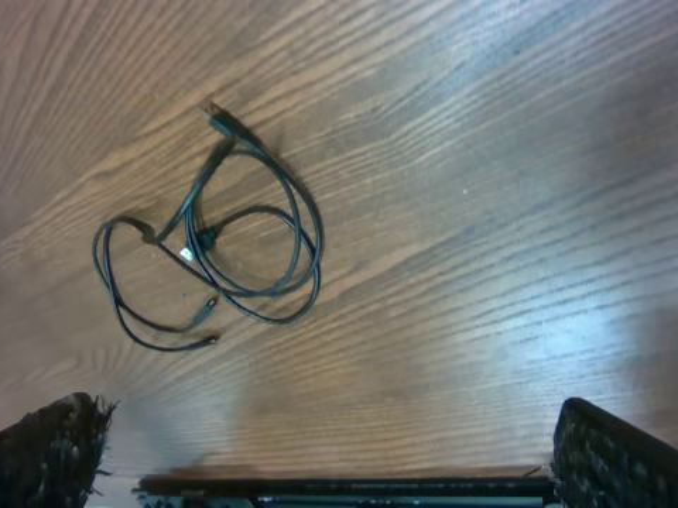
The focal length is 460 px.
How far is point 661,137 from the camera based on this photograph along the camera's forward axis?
22.3 centimetres

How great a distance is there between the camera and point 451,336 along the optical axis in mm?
324

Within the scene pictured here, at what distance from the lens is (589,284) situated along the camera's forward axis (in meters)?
0.268

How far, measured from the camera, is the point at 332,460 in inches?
17.34

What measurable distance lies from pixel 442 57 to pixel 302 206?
0.450 ft

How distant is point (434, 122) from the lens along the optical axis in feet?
0.874

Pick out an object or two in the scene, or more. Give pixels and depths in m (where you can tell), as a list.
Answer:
- counter [524, 212]: 0.266 m
- cables [215, 232]

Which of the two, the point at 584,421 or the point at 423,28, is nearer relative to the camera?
the point at 584,421

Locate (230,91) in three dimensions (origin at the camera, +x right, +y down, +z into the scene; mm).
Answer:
(-75, -113, 315)

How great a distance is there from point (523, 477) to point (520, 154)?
236 millimetres

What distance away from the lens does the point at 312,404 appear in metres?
0.417

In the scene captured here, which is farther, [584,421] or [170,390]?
[170,390]

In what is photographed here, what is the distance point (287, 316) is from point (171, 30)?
23.1 cm

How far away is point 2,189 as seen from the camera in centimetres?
48.6

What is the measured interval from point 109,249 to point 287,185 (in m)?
0.232

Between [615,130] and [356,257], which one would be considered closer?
[615,130]

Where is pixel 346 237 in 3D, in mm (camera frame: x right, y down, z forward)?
(5, -12, 326)

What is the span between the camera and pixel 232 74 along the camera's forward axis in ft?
1.011
